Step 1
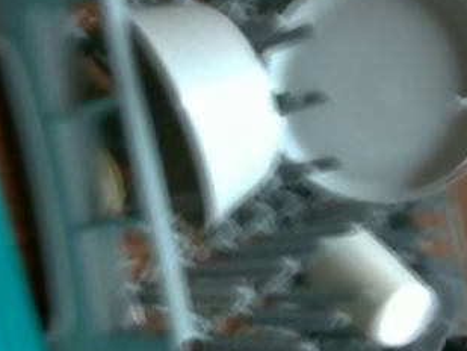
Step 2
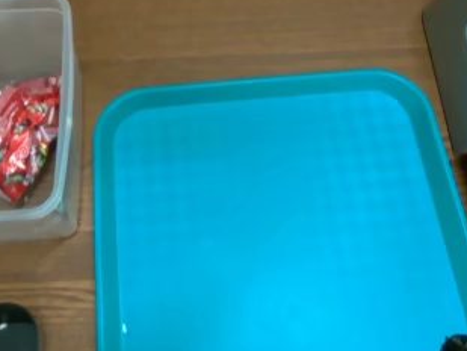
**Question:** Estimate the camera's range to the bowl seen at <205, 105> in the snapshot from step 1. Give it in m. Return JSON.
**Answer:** {"result_m": 0.201}

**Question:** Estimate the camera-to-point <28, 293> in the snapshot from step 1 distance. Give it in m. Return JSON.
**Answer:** {"result_m": 0.246}

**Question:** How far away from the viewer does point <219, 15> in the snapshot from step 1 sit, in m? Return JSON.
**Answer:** {"result_m": 0.242}

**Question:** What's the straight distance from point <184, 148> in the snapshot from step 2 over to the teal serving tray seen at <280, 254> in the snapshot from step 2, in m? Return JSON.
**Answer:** {"result_m": 0.124}

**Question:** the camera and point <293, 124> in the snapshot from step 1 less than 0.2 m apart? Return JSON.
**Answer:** {"result": false}

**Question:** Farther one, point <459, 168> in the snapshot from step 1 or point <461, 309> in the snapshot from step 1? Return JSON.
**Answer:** {"result": "point <461, 309> in the snapshot from step 1"}

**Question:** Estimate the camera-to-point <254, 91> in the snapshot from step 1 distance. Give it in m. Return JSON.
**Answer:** {"result_m": 0.220}

